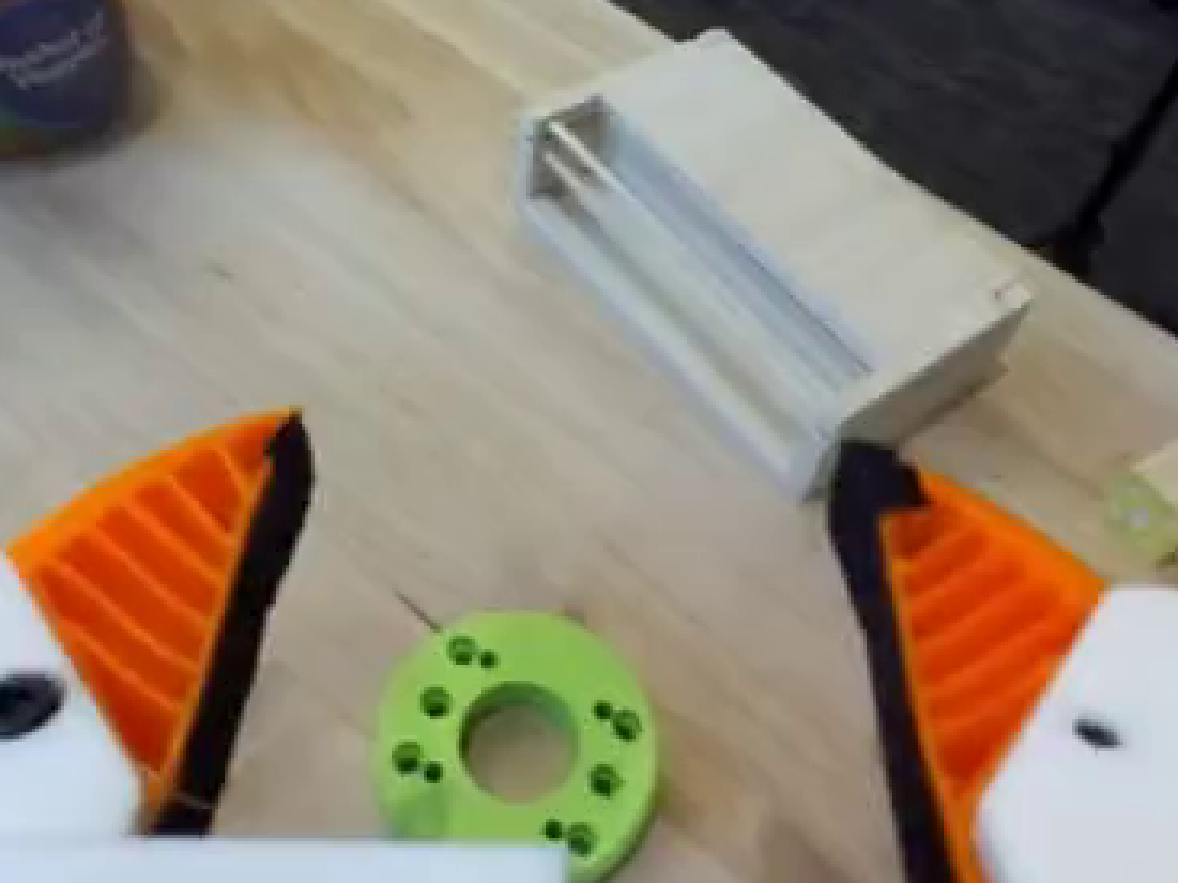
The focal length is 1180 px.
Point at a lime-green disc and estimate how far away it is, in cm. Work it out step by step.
Pixel: (515, 656)
Edges: (383, 697), (656, 781)
Size in pixels = √((656 - 383)² + (781 - 697)²) = 286 px
Actual size ≈ 8.8 cm
Depth = focal length · actual size / size in pixels = 1180 · 8.8 / 286 = 36.3 cm
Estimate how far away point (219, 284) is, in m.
0.478
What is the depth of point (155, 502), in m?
0.166
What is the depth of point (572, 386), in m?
0.465
